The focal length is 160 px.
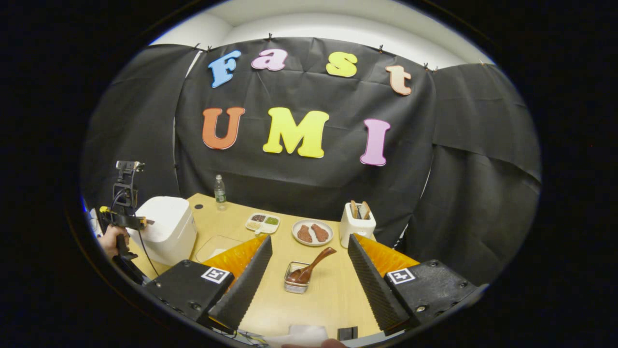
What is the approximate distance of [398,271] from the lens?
63 millimetres

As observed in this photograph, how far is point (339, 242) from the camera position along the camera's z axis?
2.185 ft

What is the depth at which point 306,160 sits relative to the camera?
2.892 feet

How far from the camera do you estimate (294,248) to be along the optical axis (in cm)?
59.7

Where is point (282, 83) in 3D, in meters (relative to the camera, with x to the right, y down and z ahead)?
(-0.172, -0.646, 0.763)

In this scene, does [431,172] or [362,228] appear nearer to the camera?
[362,228]

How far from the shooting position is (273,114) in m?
0.824

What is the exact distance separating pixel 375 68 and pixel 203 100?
1.184 meters

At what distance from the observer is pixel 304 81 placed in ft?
2.500

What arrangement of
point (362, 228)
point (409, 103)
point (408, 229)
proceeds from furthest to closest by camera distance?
point (408, 229), point (409, 103), point (362, 228)

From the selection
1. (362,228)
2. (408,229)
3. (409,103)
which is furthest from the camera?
(408,229)

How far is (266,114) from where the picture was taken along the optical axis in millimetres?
823

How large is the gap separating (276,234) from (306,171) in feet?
1.418

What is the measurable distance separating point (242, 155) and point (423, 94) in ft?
4.294

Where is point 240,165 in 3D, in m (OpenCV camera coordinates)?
(-0.438, -0.084, 0.883)

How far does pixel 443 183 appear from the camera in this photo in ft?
2.199

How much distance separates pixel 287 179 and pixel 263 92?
626 millimetres

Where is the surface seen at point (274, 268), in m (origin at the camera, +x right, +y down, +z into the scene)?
(-0.133, 0.377, 0.467)

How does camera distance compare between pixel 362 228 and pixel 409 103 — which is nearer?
pixel 362 228

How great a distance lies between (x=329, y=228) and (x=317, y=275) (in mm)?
318

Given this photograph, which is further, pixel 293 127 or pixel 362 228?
pixel 293 127

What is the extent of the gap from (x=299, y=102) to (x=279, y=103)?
0.387 ft
